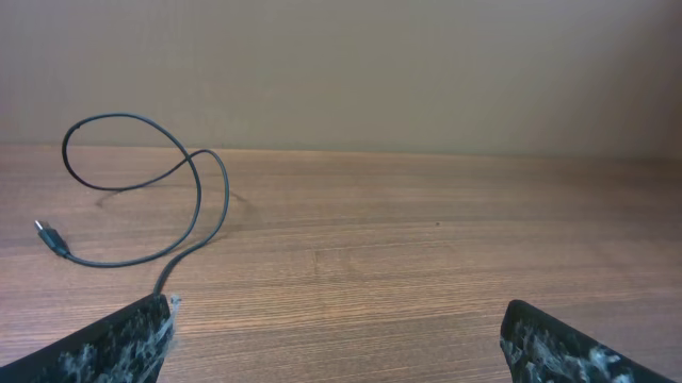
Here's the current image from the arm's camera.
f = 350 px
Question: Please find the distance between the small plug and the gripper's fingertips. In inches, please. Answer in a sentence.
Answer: The Euclidean distance from the gripper fingertips to the small plug is 14.6 inches.

